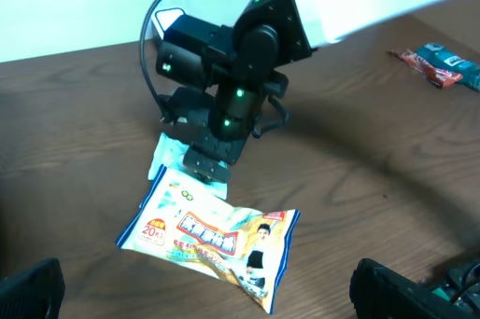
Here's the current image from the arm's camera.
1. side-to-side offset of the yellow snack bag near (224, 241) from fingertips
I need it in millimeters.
26 mm to the right to line up with the yellow snack bag near (224, 241).
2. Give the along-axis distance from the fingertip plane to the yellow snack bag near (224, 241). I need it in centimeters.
About 25.4 cm, forward only.
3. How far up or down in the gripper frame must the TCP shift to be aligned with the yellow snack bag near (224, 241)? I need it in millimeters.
The up/down offset of the yellow snack bag near (224, 241) from the tool axis, in the end effector's frame, is 197 mm down.
